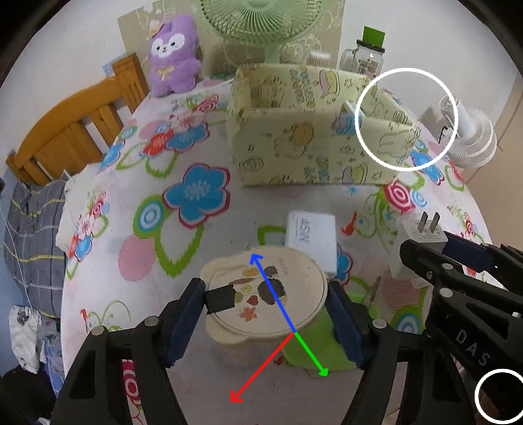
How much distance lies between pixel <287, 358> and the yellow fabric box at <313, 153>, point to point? about 0.185 meters
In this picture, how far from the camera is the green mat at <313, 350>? about 0.141 meters
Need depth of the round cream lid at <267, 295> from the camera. about 0.107 meters
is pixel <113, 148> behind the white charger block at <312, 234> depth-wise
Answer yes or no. yes
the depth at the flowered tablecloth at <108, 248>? about 0.194 meters
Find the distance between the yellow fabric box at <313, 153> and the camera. about 0.178 meters
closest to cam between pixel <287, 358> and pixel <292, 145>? pixel <287, 358>
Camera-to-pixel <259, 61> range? about 0.408 meters
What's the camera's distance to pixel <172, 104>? about 0.348 meters
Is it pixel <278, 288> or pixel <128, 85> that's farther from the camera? pixel <128, 85>
